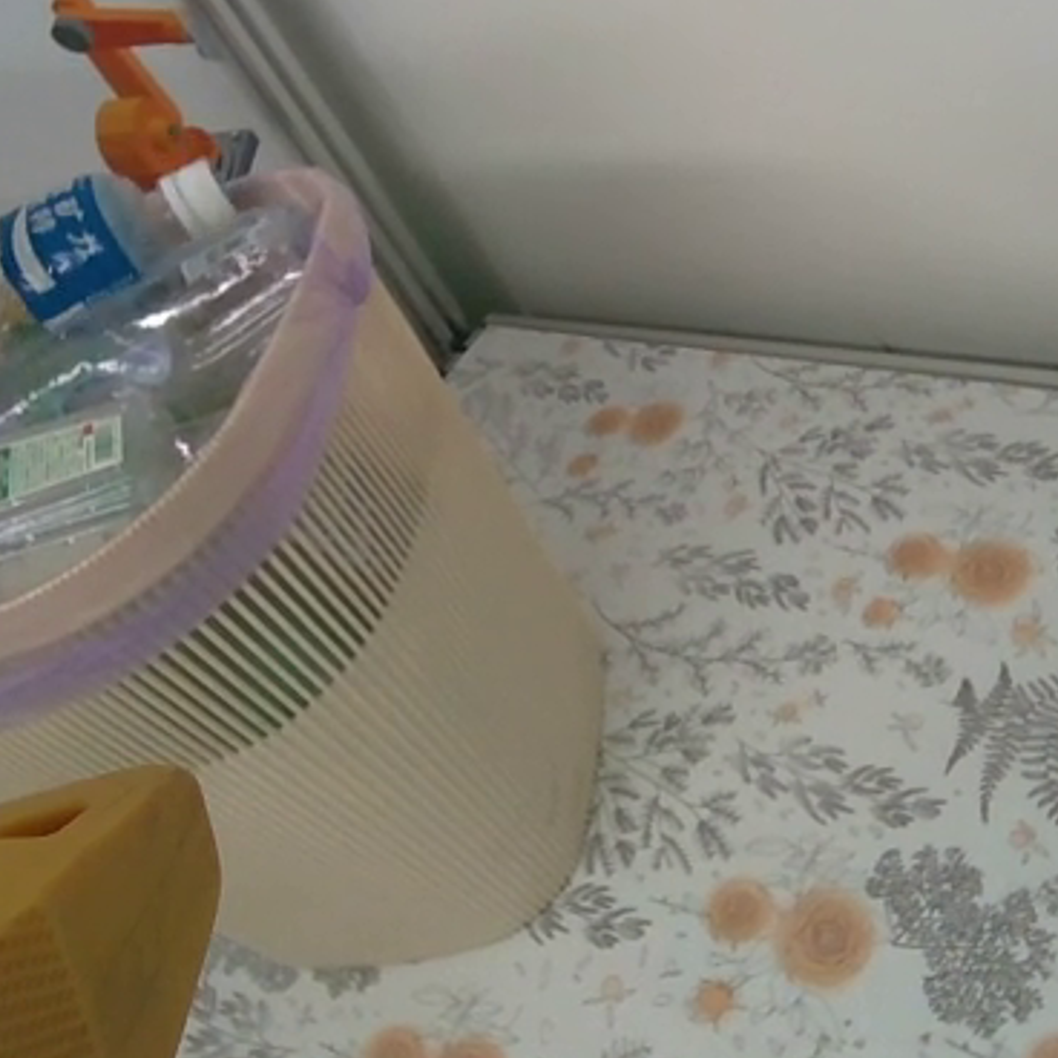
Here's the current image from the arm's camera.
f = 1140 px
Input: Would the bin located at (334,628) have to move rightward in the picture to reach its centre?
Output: yes
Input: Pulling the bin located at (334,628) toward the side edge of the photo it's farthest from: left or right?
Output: right
